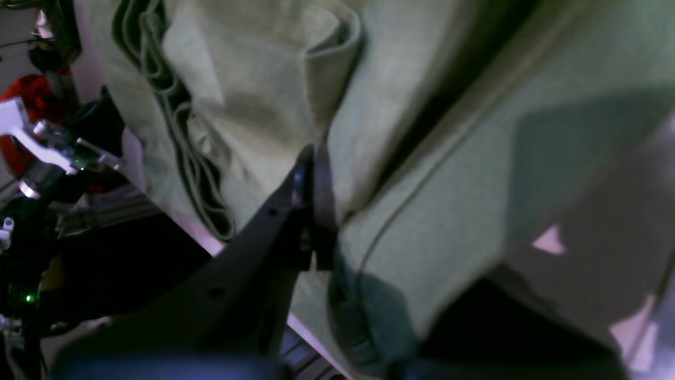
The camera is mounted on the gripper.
- nearer to lens (the spot at 276,200 / the spot at 172,296): the spot at 172,296
- farthest of the spot at 279,212 and the spot at 231,291: the spot at 279,212
- viewer distance to the spot at 286,190: 91 mm
